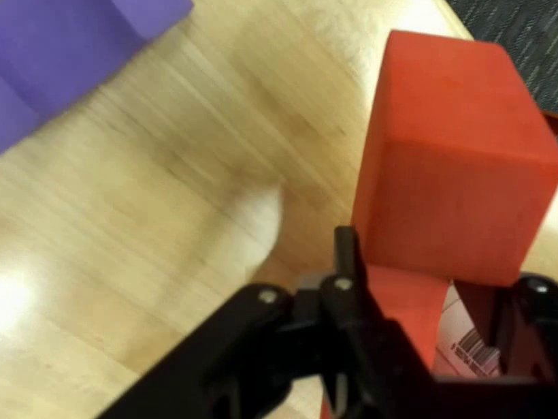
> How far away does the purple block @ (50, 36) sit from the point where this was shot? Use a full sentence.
By my estimate, the purple block @ (50, 36) is 152 millimetres from the camera.
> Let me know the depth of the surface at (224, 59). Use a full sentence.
The z-distance from the camera to the surface at (224, 59) is 192 millimetres.
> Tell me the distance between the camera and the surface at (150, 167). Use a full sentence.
Along the camera's viewing axis, the surface at (150, 167) is 199 millimetres out.
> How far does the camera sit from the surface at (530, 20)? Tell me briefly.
The depth of the surface at (530, 20) is 1282 millimetres.
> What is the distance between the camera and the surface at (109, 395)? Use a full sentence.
In camera coordinates, the surface at (109, 395) has a depth of 225 millimetres.
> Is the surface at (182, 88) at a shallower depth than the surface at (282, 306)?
nope
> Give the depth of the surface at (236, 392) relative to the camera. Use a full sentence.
Along the camera's viewing axis, the surface at (236, 392) is 99 millimetres out.
